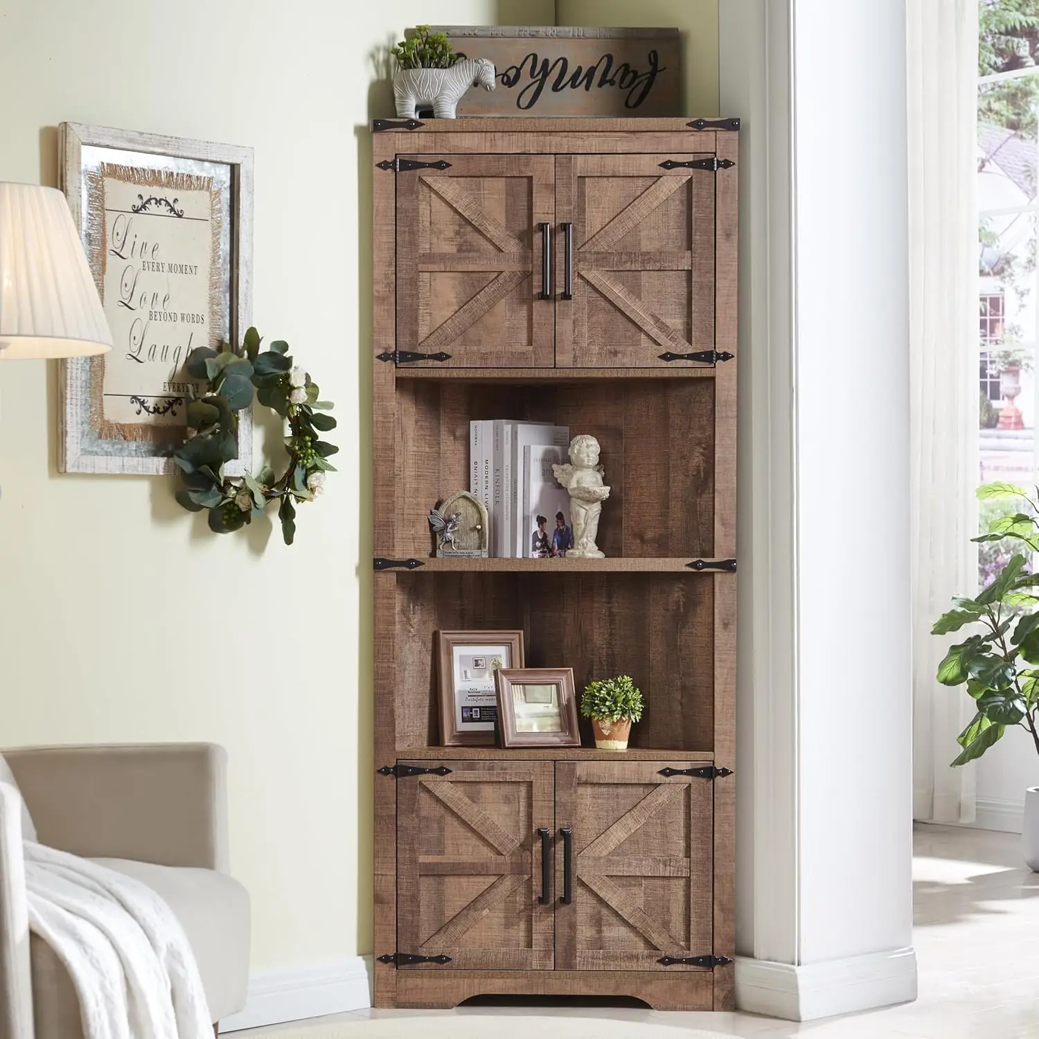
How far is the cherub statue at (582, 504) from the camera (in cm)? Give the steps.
Edges: (576, 435), (595, 558)
Real span ~ 29.4 cm
Apparent span = sqrt((595 - 576)**2 + (558 - 435)**2) = 124 px
Focal length ~ 1410 px
Distance = focal length * real span / apparent span = 1410 * 29.4 / 124 = 334.3 cm
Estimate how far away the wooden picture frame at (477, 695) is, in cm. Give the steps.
Edges: (480, 630), (480, 745)
Real span ~ 27.2 cm
Apparent span = 745 - 630 = 115 px
Distance = focal length * real span / apparent span = 1410 * 27.2 / 115 = 333.5 cm
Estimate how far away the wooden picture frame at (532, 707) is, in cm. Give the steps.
Edges: (496, 707), (577, 707)
Real span ~ 18.8 cm
Apparent span = 577 - 496 = 81 px
Distance = focal length * real span / apparent span = 1410 * 18.8 / 81 = 327.3 cm
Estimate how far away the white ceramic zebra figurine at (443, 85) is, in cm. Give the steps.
Edges: (394, 97), (495, 84)
Real span ~ 22.9 cm
Apparent span = sqrt((495 - 394)**2 + (97 - 84)**2) = 102 px
Distance = focal length * real span / apparent span = 1410 * 22.9 / 102 = 316.6 cm
